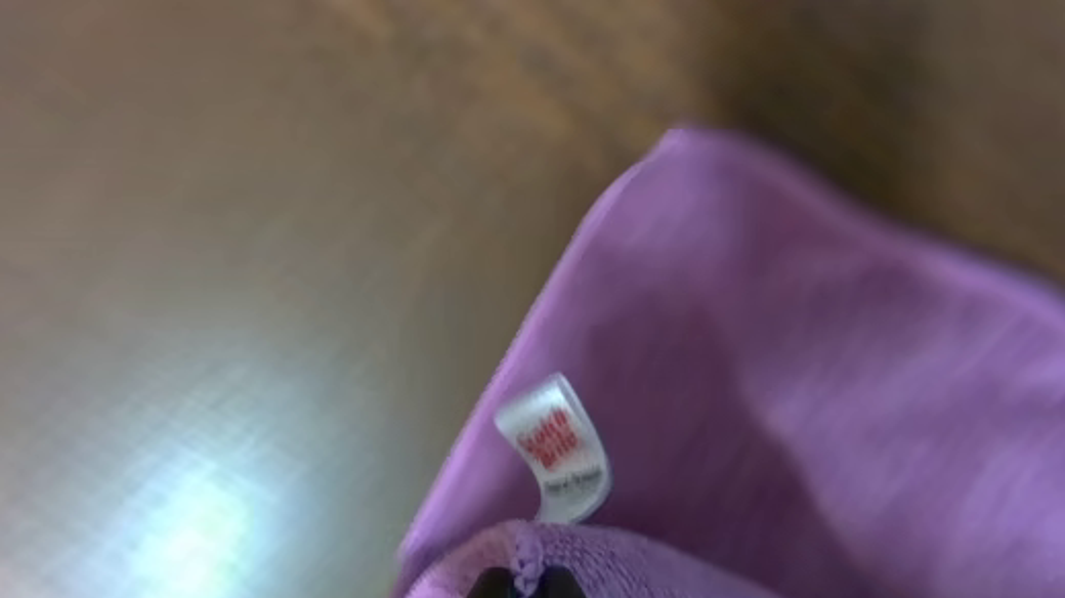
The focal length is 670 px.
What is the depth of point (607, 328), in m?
0.186
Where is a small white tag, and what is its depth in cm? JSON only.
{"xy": [545, 426], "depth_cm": 18.2}
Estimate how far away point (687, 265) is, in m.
0.187
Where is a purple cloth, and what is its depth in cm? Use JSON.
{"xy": [881, 564], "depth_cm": 19.9}
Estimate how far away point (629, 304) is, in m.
0.186
